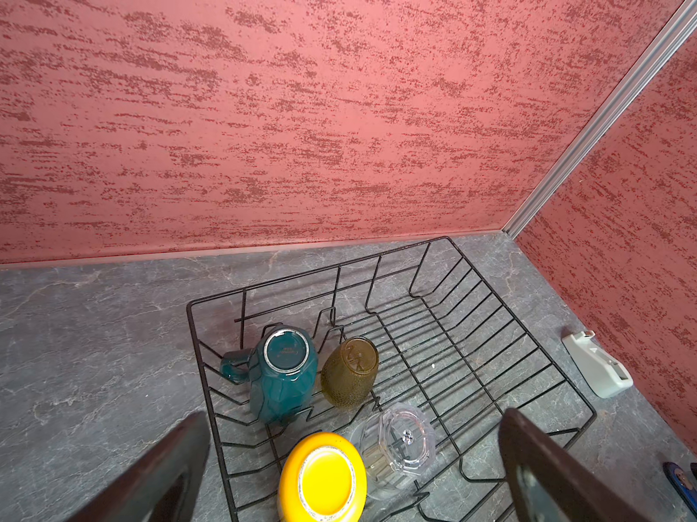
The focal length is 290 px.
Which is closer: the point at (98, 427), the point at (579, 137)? point at (98, 427)
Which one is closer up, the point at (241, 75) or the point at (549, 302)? point at (241, 75)
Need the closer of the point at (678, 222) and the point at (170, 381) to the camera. point at (170, 381)
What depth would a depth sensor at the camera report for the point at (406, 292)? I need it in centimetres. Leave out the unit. 60.5
